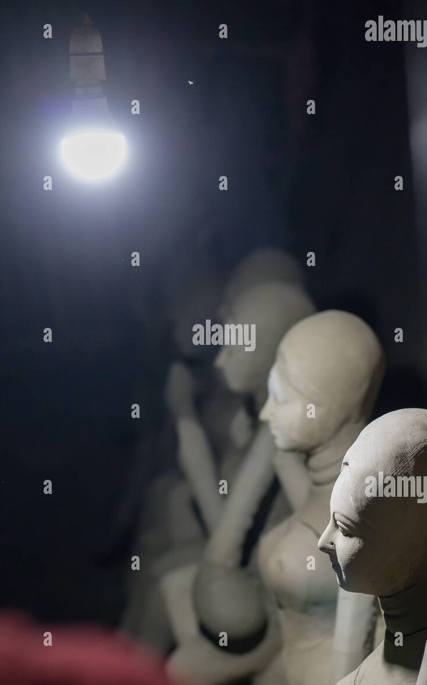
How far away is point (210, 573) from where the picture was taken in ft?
8.13

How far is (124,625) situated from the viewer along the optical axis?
2.50 metres

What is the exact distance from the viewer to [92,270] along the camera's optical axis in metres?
2.56

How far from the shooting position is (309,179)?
255 cm

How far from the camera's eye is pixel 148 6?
259 centimetres

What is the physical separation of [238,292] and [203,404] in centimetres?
35

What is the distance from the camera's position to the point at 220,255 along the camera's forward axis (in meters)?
2.54

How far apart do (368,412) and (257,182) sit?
76cm

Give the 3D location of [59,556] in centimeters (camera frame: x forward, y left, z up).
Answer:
(252, 46, -64)

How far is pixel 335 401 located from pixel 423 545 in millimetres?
542

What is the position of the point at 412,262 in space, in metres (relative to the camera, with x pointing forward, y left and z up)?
(2.54, -0.59, 0.24)

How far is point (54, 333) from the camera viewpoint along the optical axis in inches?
101

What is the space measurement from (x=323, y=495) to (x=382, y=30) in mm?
1404

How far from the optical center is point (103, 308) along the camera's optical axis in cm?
256

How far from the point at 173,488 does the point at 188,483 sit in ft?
0.16

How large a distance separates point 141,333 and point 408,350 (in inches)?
31.3

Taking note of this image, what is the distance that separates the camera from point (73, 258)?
256cm

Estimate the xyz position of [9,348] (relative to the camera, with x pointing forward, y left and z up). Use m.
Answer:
(2.57, 0.62, -0.02)
